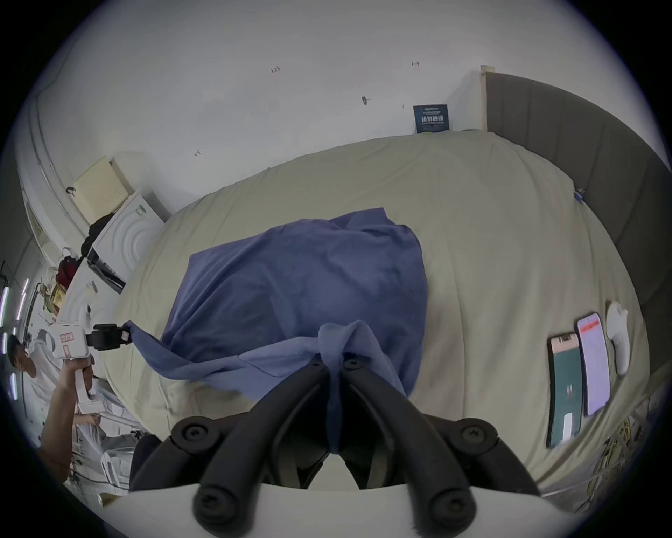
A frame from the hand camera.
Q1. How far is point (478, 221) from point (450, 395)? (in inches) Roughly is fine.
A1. approx. 12 in

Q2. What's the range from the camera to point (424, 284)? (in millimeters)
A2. approx. 273 mm

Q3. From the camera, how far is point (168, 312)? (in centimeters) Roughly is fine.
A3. approx. 43 cm

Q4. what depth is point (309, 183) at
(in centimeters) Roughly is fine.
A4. approx. 60 cm

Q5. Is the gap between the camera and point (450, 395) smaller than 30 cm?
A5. yes

